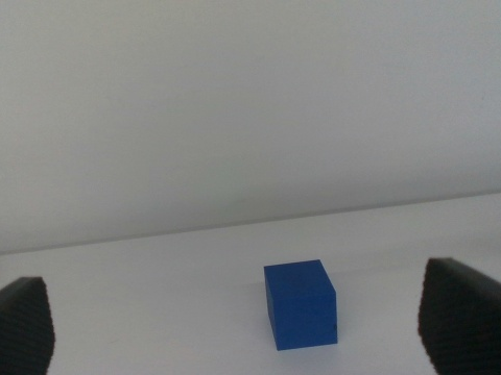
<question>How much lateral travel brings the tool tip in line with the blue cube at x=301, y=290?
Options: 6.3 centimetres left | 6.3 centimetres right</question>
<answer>6.3 centimetres right</answer>
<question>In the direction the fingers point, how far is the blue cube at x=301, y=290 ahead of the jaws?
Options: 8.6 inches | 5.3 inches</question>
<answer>8.6 inches</answer>
